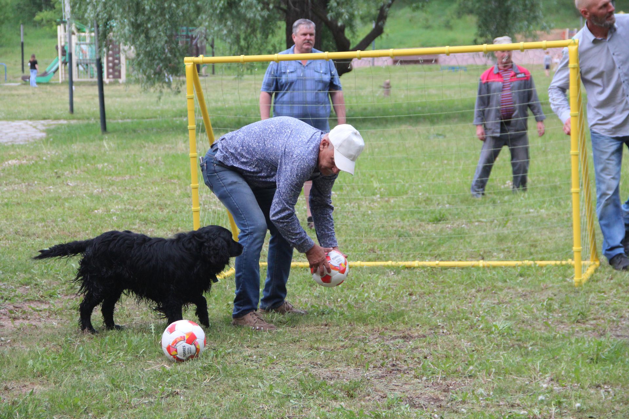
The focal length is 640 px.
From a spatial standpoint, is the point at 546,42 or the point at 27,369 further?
the point at 546,42

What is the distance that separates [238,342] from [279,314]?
627mm

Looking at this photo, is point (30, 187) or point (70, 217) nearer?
point (70, 217)

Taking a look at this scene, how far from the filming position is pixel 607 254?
224 inches

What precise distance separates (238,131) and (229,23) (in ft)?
33.0

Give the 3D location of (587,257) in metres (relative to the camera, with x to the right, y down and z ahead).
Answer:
(2.58, 0.46, 6.00)

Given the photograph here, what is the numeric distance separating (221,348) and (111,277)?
0.88m

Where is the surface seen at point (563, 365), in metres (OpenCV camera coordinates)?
(1.47, 0.92, 3.76)

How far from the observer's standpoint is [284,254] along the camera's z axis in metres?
4.75

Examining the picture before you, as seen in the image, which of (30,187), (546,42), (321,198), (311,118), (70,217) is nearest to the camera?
(321,198)

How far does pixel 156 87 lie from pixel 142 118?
274cm

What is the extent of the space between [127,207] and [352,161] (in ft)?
16.3

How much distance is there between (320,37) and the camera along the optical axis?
1678 centimetres

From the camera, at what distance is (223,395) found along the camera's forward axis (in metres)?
3.49

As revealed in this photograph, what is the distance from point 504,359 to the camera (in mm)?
3891

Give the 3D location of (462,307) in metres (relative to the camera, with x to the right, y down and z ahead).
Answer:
(1.15, 0.76, 4.92)

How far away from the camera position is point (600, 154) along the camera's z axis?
5.51m

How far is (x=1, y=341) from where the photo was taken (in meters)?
4.30

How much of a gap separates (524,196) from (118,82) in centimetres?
2989

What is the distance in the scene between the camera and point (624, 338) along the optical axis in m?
4.23

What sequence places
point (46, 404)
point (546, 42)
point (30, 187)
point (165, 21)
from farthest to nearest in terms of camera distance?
point (165, 21), point (30, 187), point (546, 42), point (46, 404)

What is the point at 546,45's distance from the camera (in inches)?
198

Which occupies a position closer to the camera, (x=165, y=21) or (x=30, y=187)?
(x=30, y=187)
